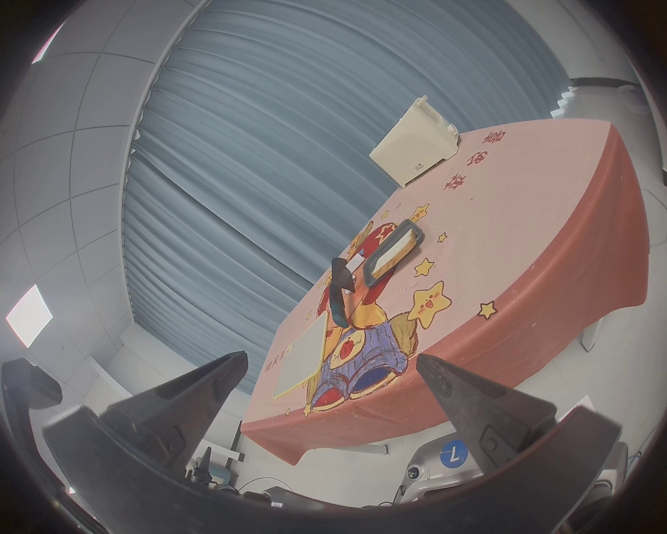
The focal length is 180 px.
distance from camera to the point at (301, 167) - 40.4 inches
Distance (the toaster at (416, 143), the point at (339, 242)) - 35.6 inches
camera-to-point at (286, 300) distance - 60.7 inches
which nearer the point at (339, 242) or the toaster at (416, 143) - the toaster at (416, 143)
true distance the point at (286, 300) to the point at (345, 273) - 46.7 inches
the point at (407, 343) depth value - 8.1 inches
measured distance the point at (366, 378) to the point at (301, 167) - 44.9 inches
